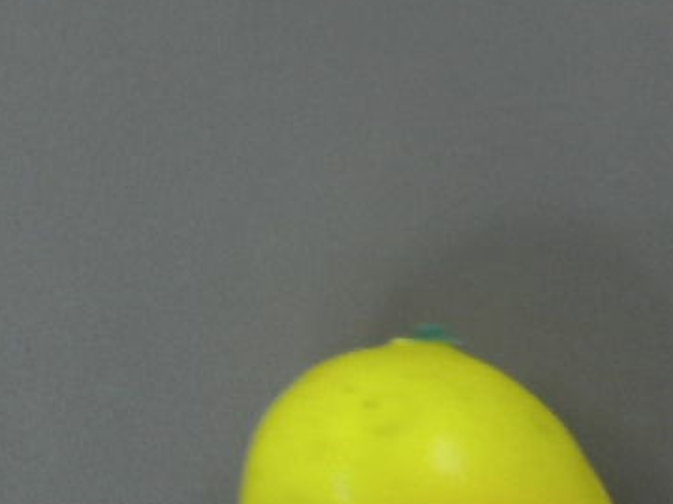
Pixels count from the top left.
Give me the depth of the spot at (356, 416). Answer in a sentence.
In this image, the depth of the spot at (356, 416) is roughly 125 millimeters.
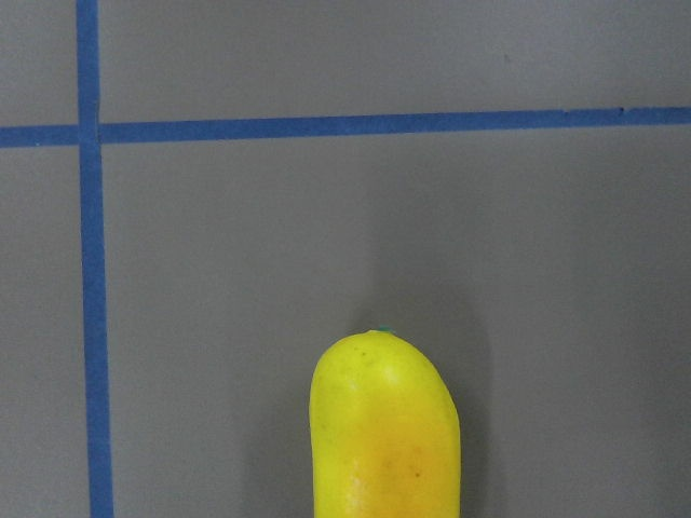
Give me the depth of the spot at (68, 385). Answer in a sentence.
In this image, the depth of the spot at (68, 385) is roughly 226 millimeters.
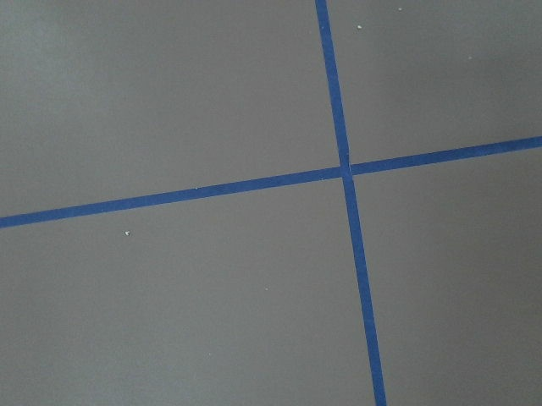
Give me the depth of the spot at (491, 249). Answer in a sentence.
In this image, the depth of the spot at (491, 249) is roughly 357 millimeters.
